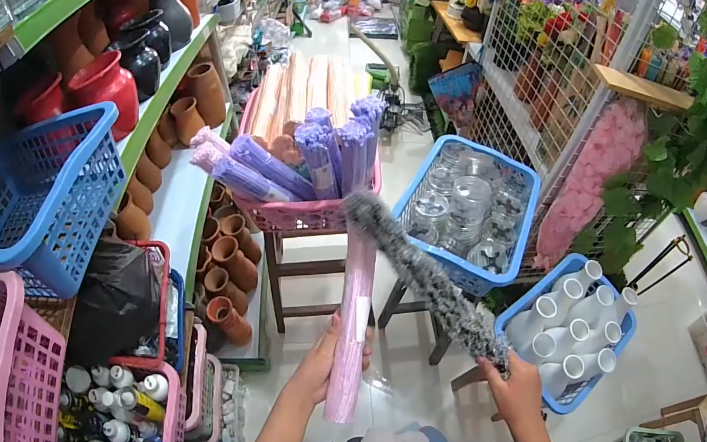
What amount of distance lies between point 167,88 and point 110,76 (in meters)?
0.228

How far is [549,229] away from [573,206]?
0.401ft

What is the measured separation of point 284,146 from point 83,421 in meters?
0.727

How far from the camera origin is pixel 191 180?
1.077 meters

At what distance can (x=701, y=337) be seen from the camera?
4.078 feet

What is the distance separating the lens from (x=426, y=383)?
4.319 ft

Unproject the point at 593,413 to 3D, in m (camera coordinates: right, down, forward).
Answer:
(1.155, 0.927, 1.275)

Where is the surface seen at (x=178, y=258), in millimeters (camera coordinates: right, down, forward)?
(-486, 97, 914)

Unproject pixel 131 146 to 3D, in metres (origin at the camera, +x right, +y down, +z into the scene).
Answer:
(-0.446, -0.153, 0.612)

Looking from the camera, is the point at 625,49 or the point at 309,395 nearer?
the point at 309,395

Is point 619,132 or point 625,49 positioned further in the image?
point 619,132

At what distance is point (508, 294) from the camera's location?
1.550 m

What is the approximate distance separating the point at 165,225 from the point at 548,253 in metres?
1.191

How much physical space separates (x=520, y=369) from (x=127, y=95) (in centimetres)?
82.3

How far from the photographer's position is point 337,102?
762 mm

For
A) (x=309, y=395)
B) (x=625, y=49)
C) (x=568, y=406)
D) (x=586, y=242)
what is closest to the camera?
(x=309, y=395)

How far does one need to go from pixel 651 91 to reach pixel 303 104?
0.824m

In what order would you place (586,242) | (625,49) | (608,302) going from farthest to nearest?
(586,242), (608,302), (625,49)

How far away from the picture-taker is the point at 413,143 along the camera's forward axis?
2221mm

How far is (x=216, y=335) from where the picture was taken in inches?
48.82

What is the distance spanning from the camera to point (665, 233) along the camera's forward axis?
1.823 m

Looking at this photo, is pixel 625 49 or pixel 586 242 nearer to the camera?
pixel 625 49

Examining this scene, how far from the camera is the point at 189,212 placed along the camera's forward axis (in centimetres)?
101.0
